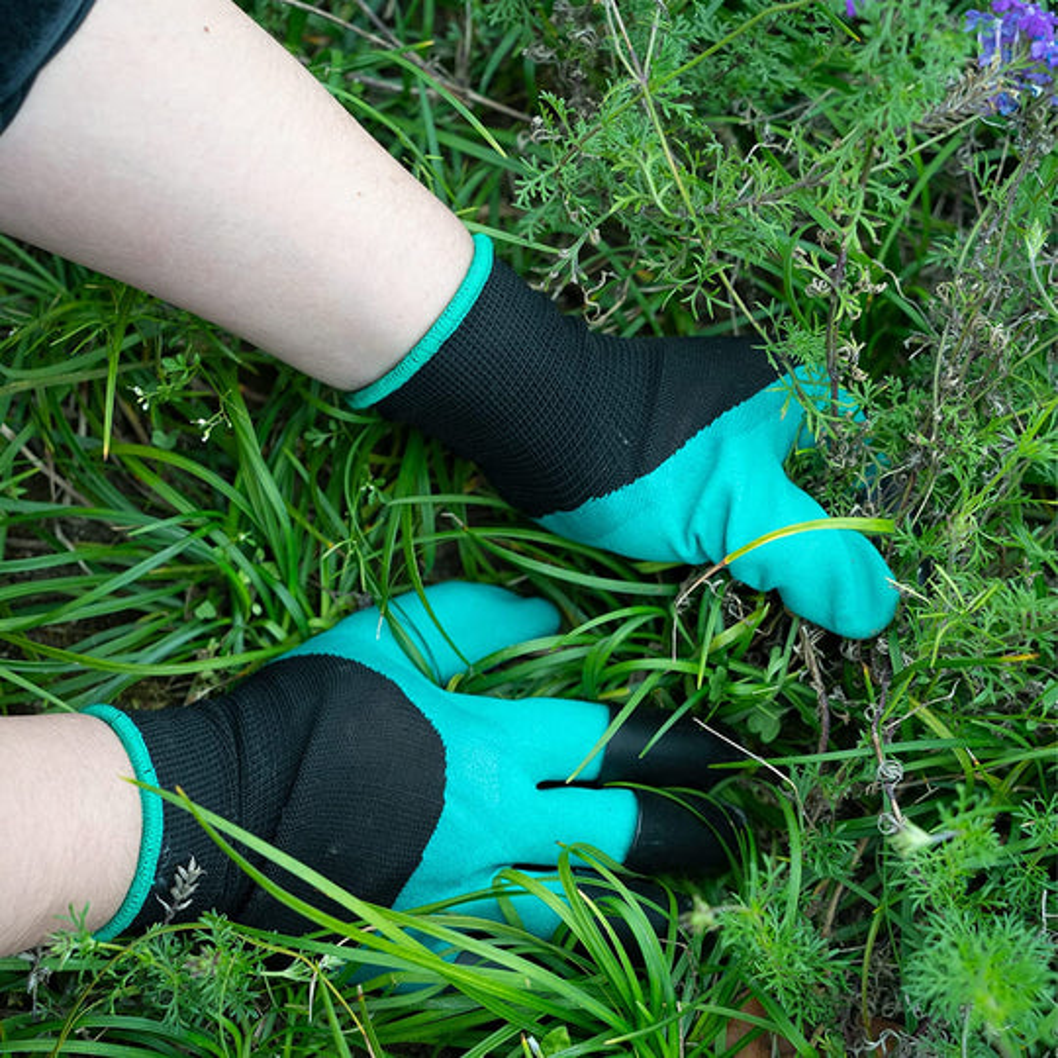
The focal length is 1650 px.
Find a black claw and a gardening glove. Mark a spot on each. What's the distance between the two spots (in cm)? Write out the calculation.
Black claw: pixel (665, 755), depth: about 70.2 cm
Gardening glove: pixel (408, 770), depth: about 66.5 cm
Difference in the image plane: about 10.6 cm
Depth difference = 70.2 - 66.5 = 3.7 cm
Straight-line distance = sqrt(difference in the image plane^2 + depth difference^2) = sqrt(10.6^2 + 3.7^2) = 11.2 cm
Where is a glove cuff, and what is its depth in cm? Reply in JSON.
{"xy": [145, 814], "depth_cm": 61.9}
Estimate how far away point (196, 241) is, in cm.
61.2
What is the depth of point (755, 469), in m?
0.673
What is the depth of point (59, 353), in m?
0.720
